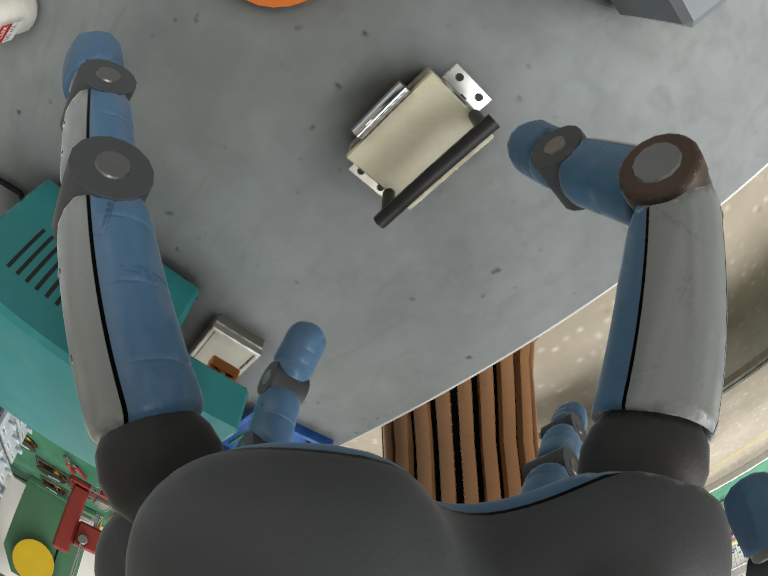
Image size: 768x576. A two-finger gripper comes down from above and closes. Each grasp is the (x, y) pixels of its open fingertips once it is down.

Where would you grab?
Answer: [[363, 96], [453, 171]]

